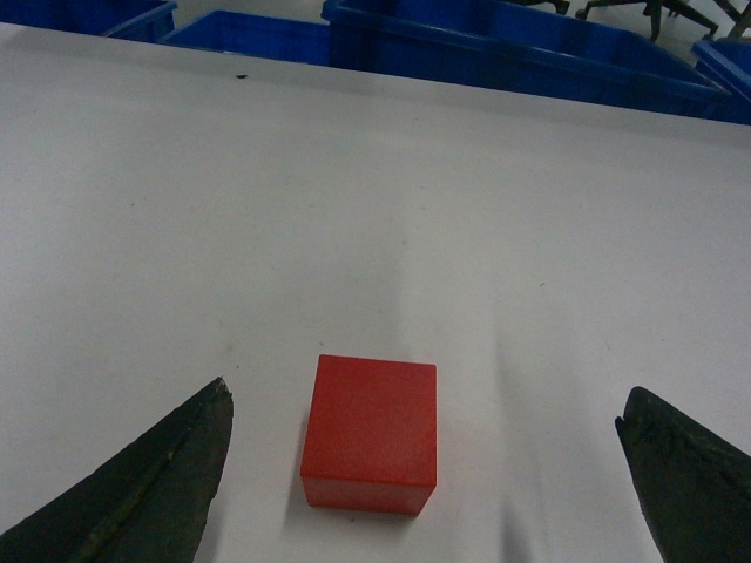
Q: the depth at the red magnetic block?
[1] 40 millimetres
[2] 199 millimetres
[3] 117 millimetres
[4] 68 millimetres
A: [3] 117 millimetres
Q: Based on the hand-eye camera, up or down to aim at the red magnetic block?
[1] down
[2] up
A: [1] down
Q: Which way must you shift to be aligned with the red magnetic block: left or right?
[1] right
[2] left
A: [2] left
